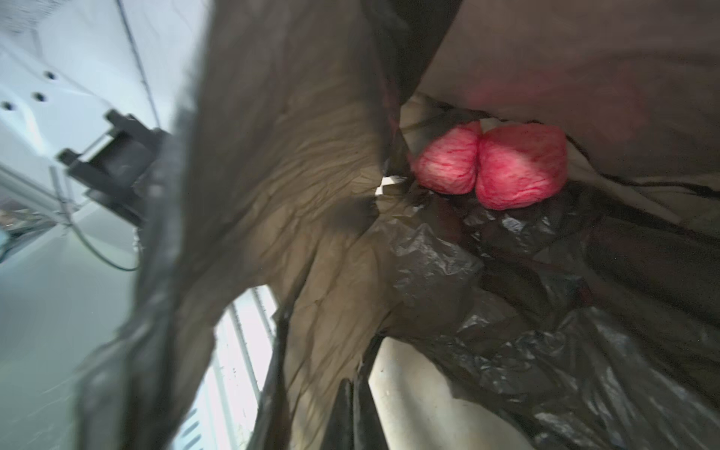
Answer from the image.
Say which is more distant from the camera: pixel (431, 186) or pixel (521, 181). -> Pixel (431, 186).
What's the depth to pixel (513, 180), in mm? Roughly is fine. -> 178 mm.
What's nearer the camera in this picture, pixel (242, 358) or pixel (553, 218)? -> Pixel (553, 218).
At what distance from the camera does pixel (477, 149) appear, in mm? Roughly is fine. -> 197 mm.
